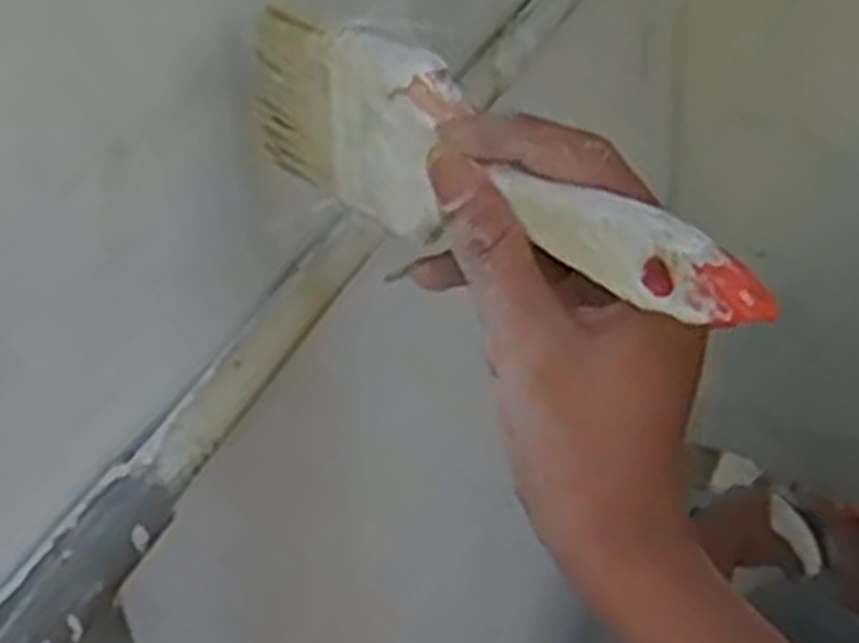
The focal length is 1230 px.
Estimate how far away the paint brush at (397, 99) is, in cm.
36.5
